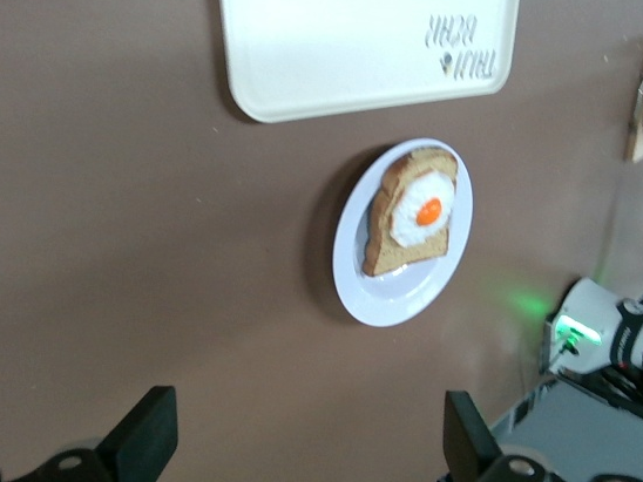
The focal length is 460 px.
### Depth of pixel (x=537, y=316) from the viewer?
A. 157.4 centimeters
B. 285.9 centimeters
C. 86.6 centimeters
C

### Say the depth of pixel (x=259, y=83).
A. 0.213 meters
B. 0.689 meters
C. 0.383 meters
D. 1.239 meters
C

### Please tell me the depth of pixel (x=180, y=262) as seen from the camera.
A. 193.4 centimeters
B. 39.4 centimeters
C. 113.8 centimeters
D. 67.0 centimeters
B

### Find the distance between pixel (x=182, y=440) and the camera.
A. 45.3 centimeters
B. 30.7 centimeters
A

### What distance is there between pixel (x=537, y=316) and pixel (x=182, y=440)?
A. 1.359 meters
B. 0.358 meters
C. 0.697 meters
C

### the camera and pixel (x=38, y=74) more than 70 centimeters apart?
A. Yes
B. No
B

